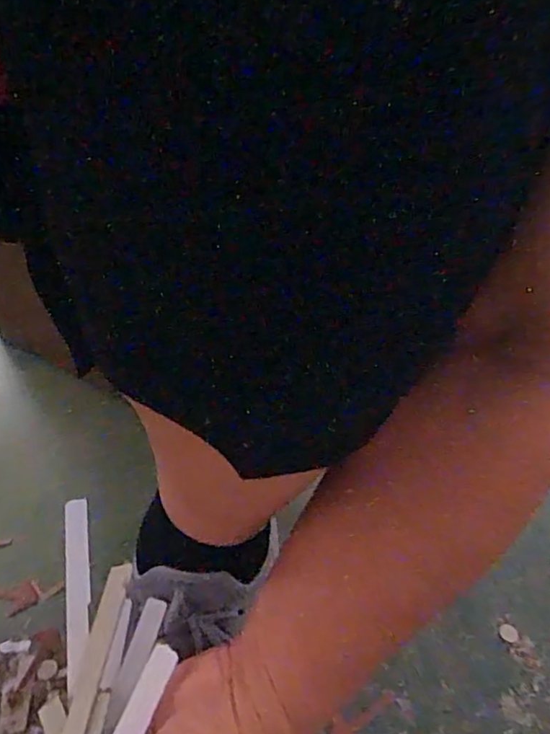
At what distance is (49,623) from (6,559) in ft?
0.23

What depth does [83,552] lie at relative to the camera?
315 mm

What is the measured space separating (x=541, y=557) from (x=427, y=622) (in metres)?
0.11

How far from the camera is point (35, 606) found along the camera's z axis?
0.38 metres

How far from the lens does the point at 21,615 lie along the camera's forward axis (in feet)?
1.21

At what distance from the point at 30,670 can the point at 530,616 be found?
12.67 inches

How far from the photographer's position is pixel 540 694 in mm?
354

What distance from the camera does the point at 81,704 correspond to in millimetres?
252

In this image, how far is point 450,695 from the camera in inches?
13.73

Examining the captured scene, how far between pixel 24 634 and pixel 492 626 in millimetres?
303

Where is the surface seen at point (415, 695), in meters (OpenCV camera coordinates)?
(0.084, 0.197, 0.348)

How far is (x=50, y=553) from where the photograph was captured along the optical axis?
0.42 metres

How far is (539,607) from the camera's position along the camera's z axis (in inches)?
15.41

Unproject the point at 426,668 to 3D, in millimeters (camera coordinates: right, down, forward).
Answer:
(93, 187, 358)

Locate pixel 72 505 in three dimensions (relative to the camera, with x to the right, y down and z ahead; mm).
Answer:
(-119, 81, 330)

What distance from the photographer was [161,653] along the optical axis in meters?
0.26
